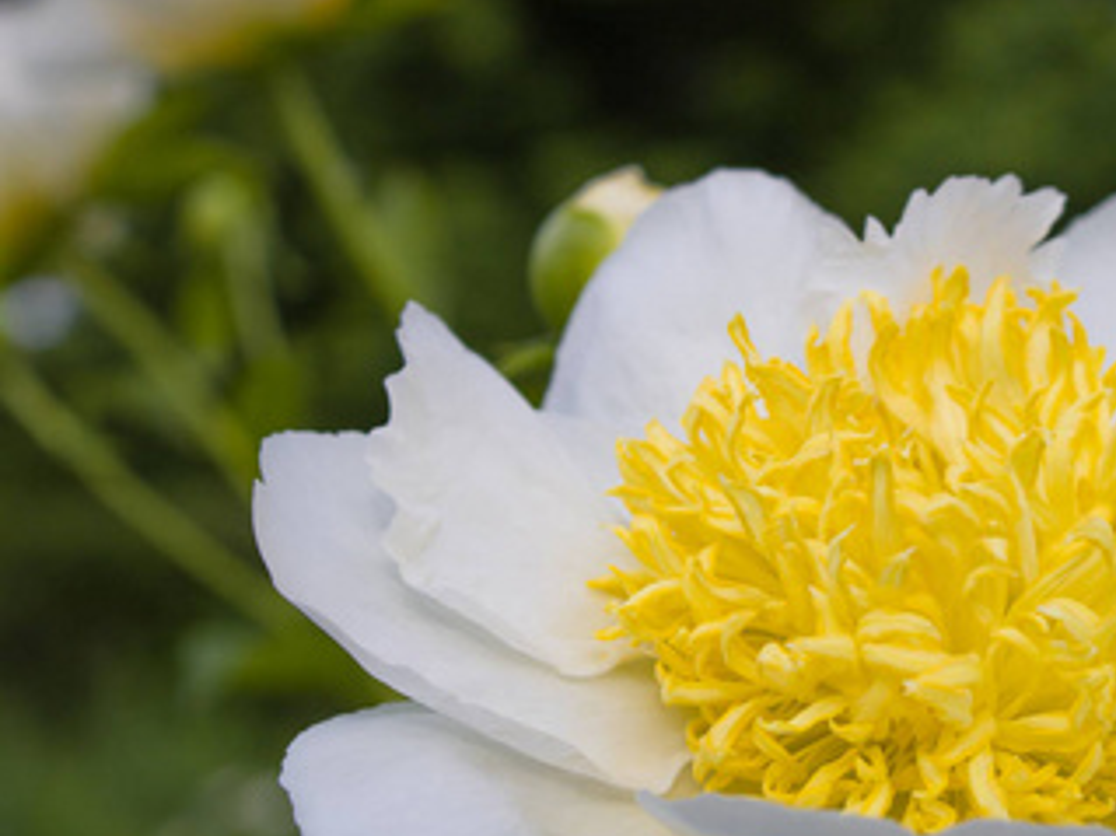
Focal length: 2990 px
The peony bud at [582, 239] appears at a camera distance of 34 cm.
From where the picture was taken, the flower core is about 28 cm away.
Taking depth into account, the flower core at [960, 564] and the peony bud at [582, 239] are 8 cm apart.
